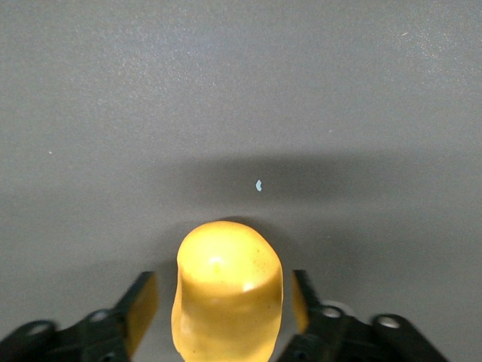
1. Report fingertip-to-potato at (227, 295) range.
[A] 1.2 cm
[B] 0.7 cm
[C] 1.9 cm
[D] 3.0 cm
D
